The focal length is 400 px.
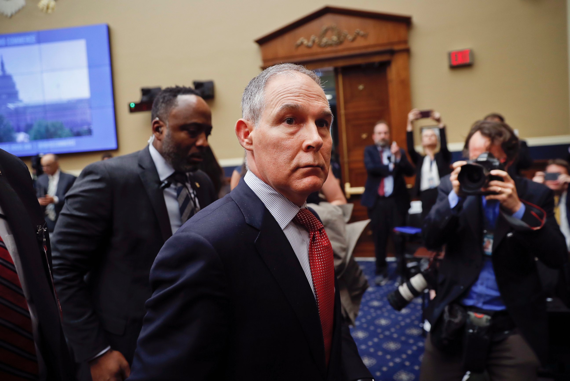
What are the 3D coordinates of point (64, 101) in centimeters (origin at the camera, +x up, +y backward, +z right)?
(157, -706, -392)

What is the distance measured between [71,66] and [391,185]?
231 inches

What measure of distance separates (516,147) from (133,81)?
6.44 m

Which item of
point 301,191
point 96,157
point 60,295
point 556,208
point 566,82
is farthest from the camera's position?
point 96,157

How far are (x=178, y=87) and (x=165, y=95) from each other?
74 mm

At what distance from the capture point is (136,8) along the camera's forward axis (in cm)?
680

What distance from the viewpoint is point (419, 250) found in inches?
128

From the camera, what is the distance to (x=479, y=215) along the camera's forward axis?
71.0 inches

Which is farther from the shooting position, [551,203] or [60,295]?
[551,203]

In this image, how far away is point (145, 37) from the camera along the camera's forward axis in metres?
6.82

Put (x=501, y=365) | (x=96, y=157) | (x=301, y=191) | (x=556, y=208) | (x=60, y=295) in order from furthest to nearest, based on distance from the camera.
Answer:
(x=96, y=157) → (x=556, y=208) → (x=501, y=365) → (x=60, y=295) → (x=301, y=191)

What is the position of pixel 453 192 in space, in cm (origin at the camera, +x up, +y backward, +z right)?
(-1, -178, 75)

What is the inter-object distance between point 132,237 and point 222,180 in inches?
67.6

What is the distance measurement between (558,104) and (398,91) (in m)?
2.11

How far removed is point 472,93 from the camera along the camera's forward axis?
5672 mm

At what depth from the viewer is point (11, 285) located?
0.81m

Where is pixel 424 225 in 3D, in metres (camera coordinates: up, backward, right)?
(-0.16, -1.90, 0.67)

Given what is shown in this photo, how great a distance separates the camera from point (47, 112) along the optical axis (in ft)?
23.5

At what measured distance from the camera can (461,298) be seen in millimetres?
1779

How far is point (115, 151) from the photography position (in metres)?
7.04

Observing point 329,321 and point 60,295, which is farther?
point 60,295

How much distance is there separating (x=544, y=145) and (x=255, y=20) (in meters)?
4.65

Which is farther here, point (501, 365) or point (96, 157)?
point (96, 157)
